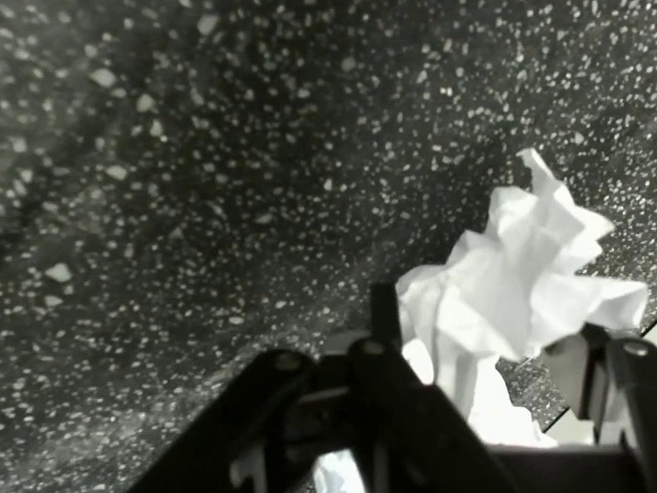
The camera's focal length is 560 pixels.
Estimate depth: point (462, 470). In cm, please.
8.0 cm.
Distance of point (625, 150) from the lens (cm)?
18.2 cm.
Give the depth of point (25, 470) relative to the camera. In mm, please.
191 mm.
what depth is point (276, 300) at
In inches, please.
7.0 in.
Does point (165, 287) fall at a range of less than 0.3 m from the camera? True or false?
True.
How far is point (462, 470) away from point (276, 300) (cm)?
10.5 cm.
